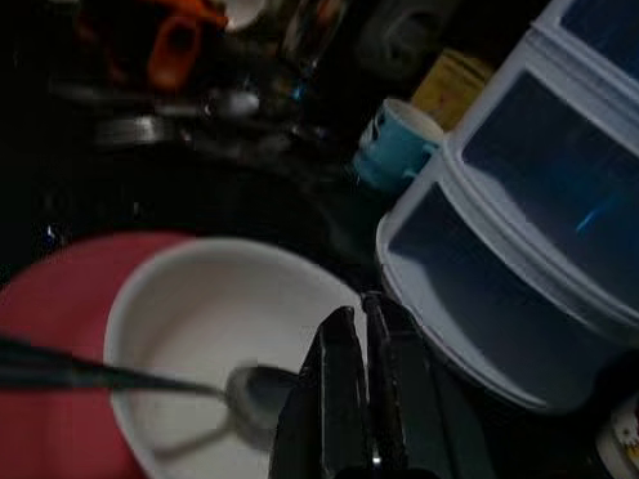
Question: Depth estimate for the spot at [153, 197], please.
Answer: 13.9 in.

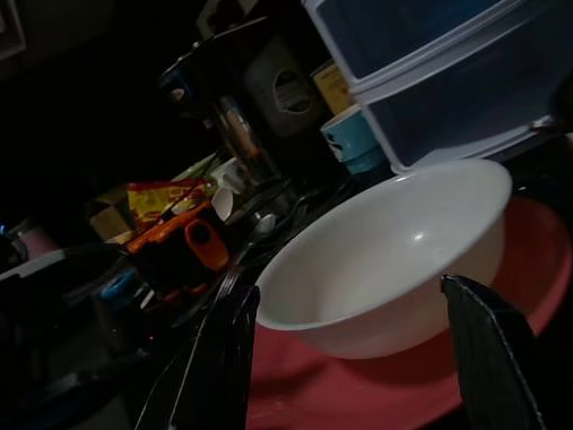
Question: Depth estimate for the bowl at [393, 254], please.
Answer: 11.7 in.

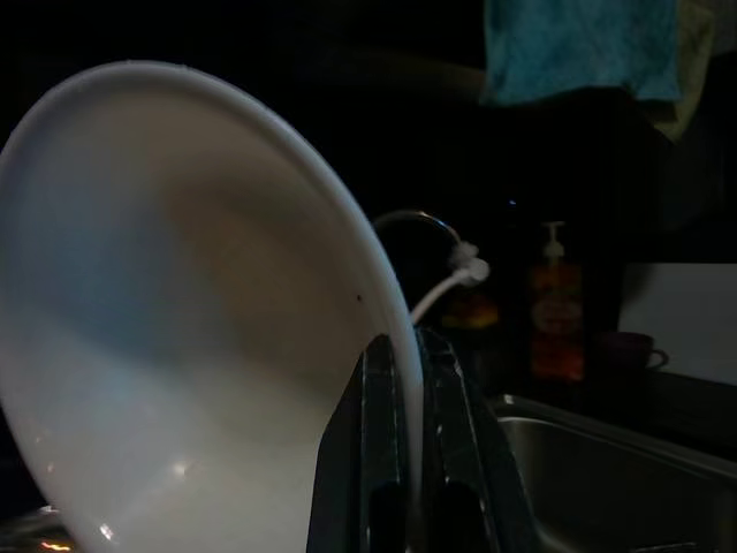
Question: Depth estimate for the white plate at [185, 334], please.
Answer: 5.8 in.

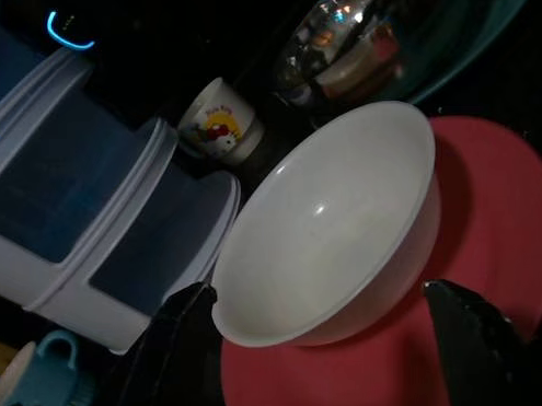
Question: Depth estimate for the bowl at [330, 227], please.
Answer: 10.5 in.

